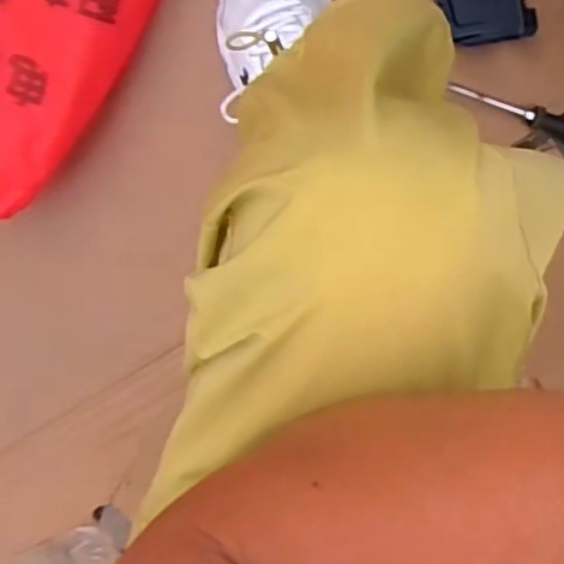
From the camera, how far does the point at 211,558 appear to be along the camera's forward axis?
196 millimetres

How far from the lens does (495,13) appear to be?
667mm

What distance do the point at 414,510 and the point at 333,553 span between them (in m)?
0.02

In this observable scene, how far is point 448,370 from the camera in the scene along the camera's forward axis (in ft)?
0.78

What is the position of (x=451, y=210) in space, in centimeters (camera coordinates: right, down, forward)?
(5.3, -2.2, 22.8)

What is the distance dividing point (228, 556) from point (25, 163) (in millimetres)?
540

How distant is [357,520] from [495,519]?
35 millimetres

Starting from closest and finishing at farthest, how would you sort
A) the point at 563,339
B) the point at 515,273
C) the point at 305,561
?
1. the point at 305,561
2. the point at 515,273
3. the point at 563,339

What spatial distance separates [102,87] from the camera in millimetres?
676

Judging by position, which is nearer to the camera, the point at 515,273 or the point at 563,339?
the point at 515,273

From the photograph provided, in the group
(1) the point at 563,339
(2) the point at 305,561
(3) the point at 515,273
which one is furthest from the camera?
(1) the point at 563,339

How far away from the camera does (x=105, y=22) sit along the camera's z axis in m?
0.64

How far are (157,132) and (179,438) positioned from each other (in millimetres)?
530

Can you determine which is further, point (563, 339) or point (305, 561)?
point (563, 339)

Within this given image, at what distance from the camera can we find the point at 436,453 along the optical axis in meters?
0.20

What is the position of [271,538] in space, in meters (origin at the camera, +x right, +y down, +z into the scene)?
(-0.002, 0.066, 0.195)

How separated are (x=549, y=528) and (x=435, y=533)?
27 millimetres

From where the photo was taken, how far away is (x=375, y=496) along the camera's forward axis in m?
0.20

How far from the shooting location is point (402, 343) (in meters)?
0.23

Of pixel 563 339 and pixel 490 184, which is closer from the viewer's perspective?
pixel 490 184

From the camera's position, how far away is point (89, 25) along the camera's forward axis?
63.4cm

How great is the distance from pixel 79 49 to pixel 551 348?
0.53 meters

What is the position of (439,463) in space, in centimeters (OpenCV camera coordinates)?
(4.2, 4.8, 19.7)
